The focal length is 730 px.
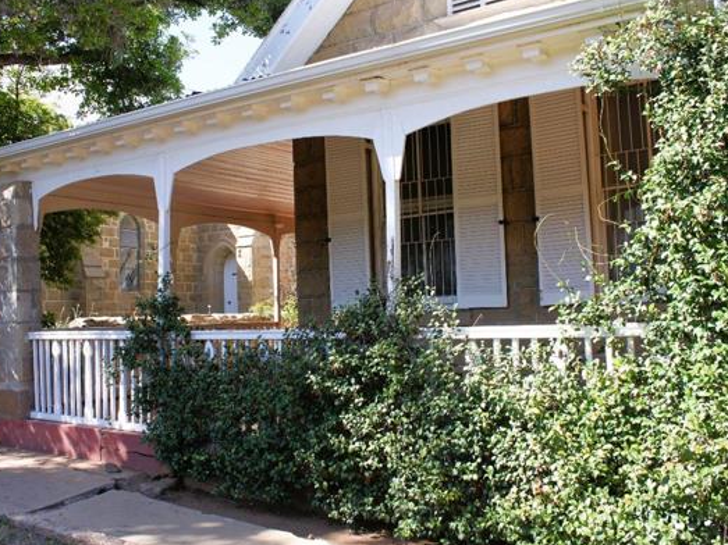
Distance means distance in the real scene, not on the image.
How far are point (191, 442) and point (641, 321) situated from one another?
3502mm

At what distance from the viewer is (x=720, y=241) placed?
3.71 m

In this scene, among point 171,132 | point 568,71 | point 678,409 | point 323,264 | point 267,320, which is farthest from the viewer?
point 267,320

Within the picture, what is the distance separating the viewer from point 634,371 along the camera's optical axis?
13.2 feet

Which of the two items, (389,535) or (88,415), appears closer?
(389,535)

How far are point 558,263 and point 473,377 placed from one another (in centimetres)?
236

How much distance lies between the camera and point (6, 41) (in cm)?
967

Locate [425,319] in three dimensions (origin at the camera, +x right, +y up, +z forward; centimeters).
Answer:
(43, -33, 518)

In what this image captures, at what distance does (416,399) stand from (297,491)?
1416 millimetres

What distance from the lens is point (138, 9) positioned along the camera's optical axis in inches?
369

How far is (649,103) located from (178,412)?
4.09 meters

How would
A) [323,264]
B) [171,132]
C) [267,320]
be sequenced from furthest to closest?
[267,320]
[323,264]
[171,132]

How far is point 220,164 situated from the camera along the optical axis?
8113mm

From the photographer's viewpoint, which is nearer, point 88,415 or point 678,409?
point 678,409

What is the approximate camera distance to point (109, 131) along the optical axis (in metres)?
6.79

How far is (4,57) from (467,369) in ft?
28.6

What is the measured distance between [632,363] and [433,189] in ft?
11.9

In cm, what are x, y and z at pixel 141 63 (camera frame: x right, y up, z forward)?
(-365, 343, 1186)

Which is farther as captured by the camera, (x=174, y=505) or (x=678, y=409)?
(x=174, y=505)

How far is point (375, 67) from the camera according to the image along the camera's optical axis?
5273 mm

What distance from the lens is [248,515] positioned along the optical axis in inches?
215

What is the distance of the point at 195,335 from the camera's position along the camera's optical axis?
6.25 m

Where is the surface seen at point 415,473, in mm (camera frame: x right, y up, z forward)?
(316, -1235, 4481)
